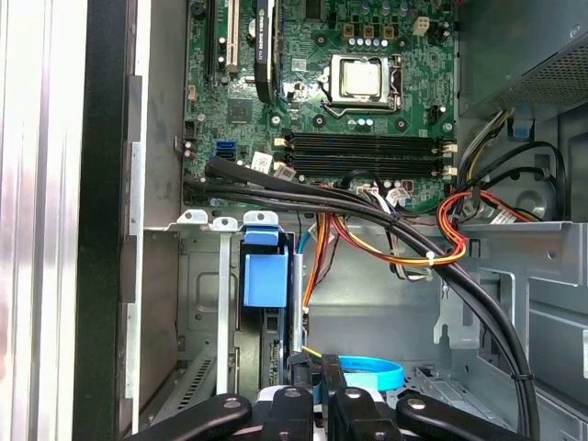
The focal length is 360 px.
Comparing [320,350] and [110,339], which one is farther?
[320,350]

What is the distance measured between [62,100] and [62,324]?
20.7 cm

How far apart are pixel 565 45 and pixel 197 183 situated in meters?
0.257

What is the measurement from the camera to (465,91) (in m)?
0.332

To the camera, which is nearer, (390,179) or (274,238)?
(274,238)

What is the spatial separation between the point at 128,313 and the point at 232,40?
251 millimetres

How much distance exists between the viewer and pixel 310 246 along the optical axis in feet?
1.112

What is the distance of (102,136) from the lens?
0.164 metres

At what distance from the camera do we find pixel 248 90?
326 mm

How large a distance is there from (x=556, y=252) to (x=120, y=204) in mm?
236

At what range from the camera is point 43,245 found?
0.330m

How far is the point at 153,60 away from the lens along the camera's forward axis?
23.8 centimetres

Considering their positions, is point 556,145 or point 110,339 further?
point 556,145

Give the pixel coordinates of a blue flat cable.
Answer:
(372, 372)

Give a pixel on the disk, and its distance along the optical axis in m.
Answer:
(265, 280), 0.182 m

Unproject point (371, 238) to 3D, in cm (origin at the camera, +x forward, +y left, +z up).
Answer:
(34.4, -7.3, -1.3)

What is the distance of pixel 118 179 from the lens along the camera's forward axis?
16.4 cm

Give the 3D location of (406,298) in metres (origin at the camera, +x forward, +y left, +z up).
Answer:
(0.345, -0.107, -0.069)

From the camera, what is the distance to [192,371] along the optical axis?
28.5cm
